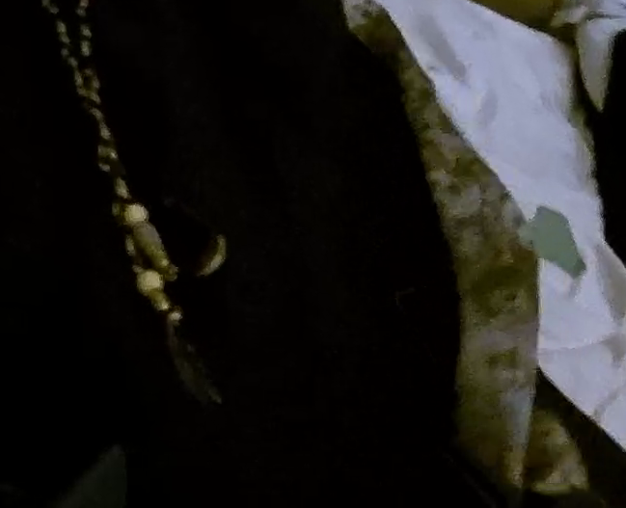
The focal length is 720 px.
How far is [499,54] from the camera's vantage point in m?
0.53

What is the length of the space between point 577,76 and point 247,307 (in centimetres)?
40.5

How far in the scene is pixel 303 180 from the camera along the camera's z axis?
362 mm

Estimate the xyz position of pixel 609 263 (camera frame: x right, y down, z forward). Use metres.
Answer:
(0.190, 0.005, 0.430)

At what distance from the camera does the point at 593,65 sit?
1.787ft

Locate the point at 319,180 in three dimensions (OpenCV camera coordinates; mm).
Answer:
(4, -38, 366)

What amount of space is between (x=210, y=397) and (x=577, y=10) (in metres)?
0.49

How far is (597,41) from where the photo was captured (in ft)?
1.81

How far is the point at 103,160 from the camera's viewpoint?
331mm

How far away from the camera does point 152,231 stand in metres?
0.32

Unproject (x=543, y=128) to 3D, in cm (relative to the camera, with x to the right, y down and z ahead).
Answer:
(17.4, -9.5, 51.2)

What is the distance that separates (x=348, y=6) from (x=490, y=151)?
5.28 inches

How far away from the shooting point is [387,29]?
434 millimetres

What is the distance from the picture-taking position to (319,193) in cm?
36.1

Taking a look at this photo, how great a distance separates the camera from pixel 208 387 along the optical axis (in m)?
0.29

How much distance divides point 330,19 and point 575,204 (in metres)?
0.21

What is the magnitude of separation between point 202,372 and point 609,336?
0.809 feet
